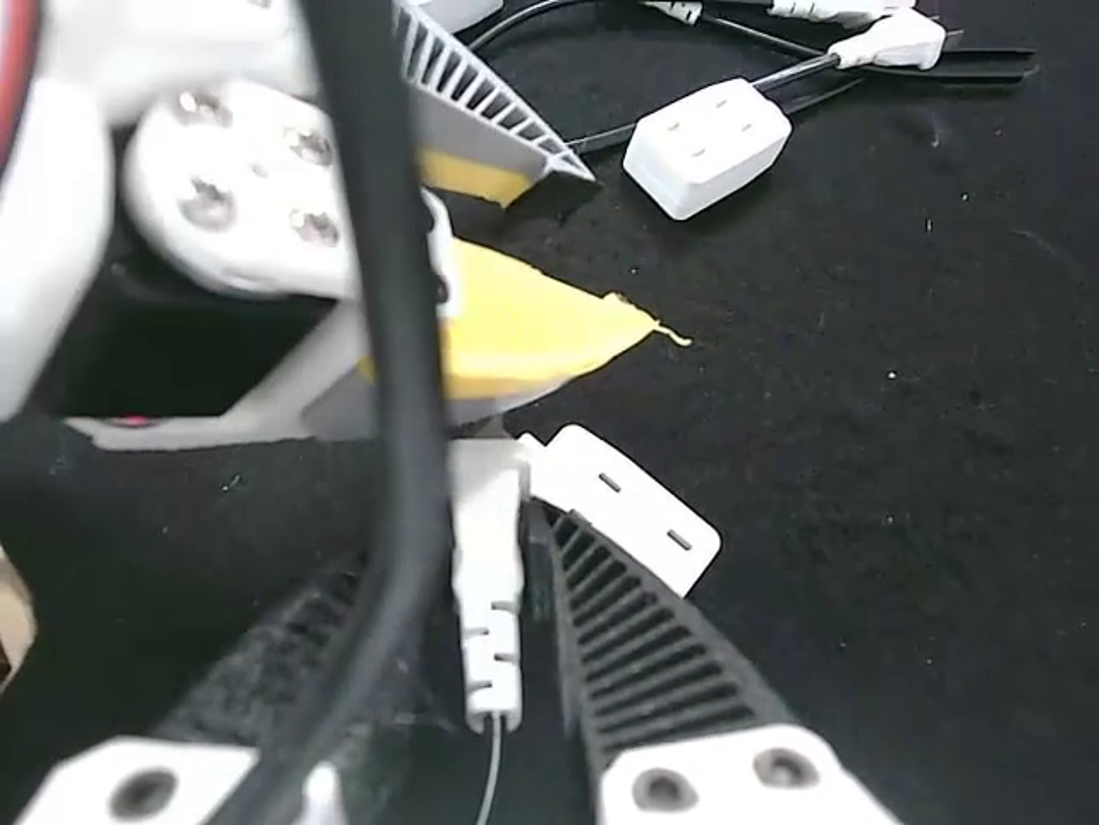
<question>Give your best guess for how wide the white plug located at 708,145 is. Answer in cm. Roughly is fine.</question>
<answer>3 cm.</answer>
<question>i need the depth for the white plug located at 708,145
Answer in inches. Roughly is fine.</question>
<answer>9 in.</answer>
